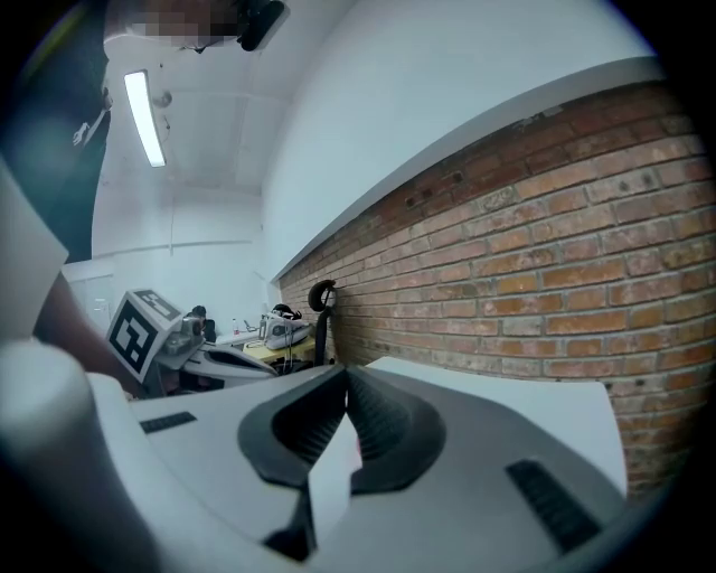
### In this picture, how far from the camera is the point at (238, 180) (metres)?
2.018m

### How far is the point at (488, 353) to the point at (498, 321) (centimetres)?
10.1cm

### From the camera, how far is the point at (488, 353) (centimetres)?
40.3cm

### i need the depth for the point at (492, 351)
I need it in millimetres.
392mm

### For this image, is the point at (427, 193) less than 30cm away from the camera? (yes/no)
no

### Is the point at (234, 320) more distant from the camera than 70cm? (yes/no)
yes

